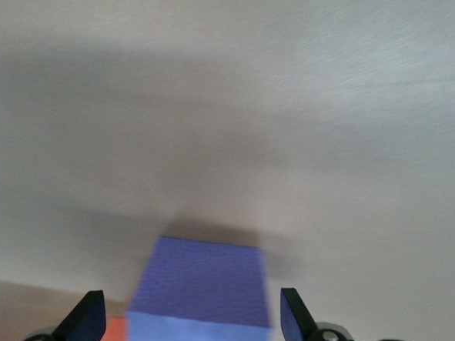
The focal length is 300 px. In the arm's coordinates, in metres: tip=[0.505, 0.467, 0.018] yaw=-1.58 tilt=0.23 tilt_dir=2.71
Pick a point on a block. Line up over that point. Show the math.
Block: at (198, 315)
Going straight down, the gripper lands at: (197, 273)
Offset right in the image ≈ 0.009 m
Offset up in the image ≈ 0.024 m (measured in the arm's xy plane; from this camera angle, the point appears below the landing spot)
Image right, in the arm's axes = (cos(yaw), sin(yaw)) = (cos(-1.58), sin(-1.58)) = (-0.009, -1.000)
Image up, in the arm's axes = (-sin(yaw), cos(yaw)) = (1.000, -0.009)
Move = offset right · image right + offset up · image up = 0.009 · (-0.009, -1.000) + 0.024 · (1.000, -0.009) = (0.024, -0.009) m
Goal = tip + move = (0.505, 0.467) + (0.024, -0.009) = (0.529, 0.458) m
Length of the move = √(0.024² + (-0.009)²) = 0.026 m
Lined up before moving (within 0.02 m)? 0.026 ≥ 0.02, so no
